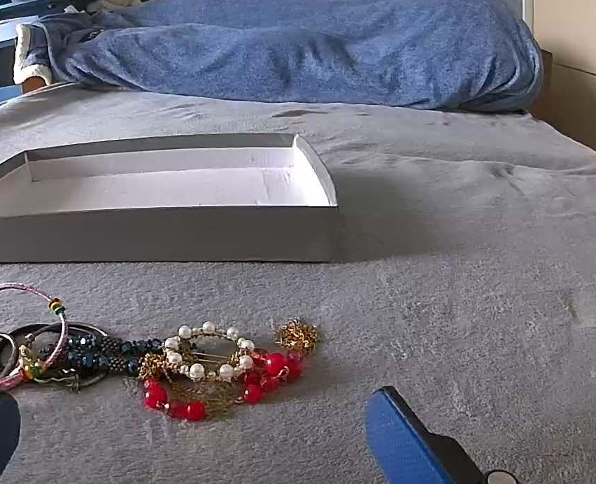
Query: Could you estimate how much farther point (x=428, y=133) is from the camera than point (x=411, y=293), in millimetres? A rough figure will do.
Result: 416
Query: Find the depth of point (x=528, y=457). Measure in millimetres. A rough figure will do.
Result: 142
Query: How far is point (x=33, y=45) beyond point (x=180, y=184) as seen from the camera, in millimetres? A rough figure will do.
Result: 517
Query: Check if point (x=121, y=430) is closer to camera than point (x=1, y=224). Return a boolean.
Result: true
